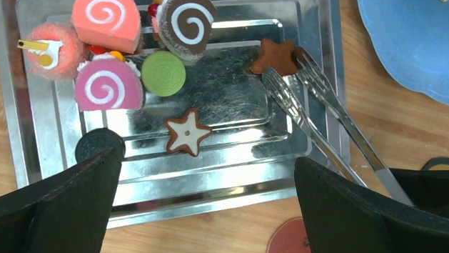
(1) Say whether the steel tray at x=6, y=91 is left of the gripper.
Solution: yes
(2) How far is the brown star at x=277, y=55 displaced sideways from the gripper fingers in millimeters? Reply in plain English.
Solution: For the brown star at x=277, y=55: 69 millimeters to the right.
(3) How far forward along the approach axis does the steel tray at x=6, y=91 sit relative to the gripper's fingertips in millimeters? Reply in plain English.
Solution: Roughly 119 millimeters.
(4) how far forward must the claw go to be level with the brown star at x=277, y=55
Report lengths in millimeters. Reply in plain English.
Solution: Roughly 178 millimeters ahead of the tips.
